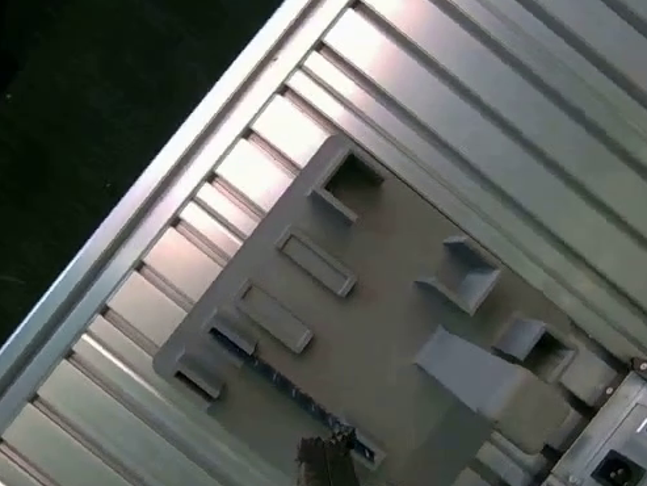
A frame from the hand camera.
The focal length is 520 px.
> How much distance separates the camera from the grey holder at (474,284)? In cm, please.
Estimated at 34.5 centimetres.
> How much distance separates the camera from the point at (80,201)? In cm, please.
Estimated at 112.7 centimetres.
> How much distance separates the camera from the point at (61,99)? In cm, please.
Estimated at 113.4 centimetres.
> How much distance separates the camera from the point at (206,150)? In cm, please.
Estimated at 36.1 centimetres.
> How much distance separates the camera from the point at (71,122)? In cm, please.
Estimated at 113.3 centimetres.
